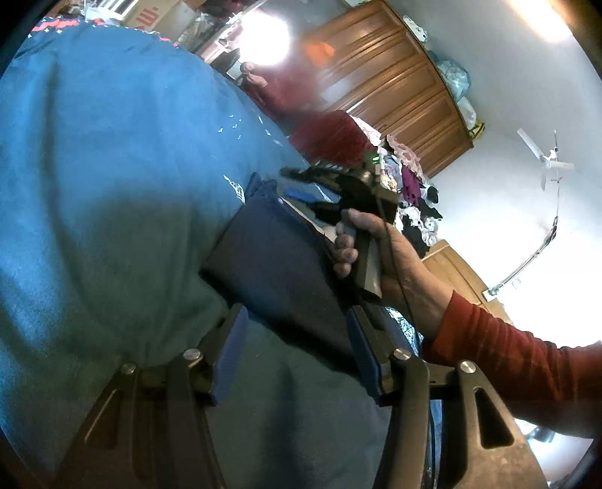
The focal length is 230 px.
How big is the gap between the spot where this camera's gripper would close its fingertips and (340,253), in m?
0.130

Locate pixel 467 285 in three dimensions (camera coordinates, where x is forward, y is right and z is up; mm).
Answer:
(1275, 1156, -237)

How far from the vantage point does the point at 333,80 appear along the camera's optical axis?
161.0 centimetres

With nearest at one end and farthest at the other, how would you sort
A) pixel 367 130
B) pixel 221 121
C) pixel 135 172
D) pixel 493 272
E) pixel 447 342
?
pixel 135 172 → pixel 447 342 → pixel 221 121 → pixel 493 272 → pixel 367 130

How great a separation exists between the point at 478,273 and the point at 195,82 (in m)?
1.824

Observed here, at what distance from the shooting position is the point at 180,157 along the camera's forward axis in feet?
0.531

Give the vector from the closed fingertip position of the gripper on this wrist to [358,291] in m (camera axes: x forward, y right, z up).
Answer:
(0.097, 0.061, -0.007)

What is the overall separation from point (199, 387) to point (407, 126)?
2.457m

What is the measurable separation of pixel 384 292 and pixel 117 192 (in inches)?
10.03

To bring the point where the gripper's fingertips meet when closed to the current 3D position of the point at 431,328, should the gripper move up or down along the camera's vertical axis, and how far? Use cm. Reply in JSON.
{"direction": "down", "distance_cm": 5.3}

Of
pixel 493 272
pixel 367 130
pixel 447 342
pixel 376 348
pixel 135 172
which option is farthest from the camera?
pixel 367 130

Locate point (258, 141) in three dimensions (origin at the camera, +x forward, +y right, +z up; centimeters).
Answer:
(45.9, -8.9, 23.7)

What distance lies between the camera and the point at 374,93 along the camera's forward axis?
5.497 feet

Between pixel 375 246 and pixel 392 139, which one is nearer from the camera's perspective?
pixel 375 246

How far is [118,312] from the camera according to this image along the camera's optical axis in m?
0.066

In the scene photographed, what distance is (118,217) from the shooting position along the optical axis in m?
0.083

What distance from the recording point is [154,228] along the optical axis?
0.104 metres

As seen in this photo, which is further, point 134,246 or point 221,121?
point 221,121

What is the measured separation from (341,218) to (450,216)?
6.525ft

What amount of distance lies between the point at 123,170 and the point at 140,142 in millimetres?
41

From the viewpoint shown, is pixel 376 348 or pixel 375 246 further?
pixel 375 246

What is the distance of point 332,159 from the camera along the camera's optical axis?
59.02 inches

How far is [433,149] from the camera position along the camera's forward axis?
6.541ft

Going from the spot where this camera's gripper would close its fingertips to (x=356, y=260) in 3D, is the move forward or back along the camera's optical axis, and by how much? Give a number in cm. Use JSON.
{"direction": "forward", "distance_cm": 11.0}

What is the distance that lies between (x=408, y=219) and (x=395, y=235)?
164.0 centimetres

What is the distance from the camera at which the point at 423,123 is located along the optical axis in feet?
5.997

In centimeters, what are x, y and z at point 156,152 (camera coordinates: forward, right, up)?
(13.4, -10.4, 7.1)
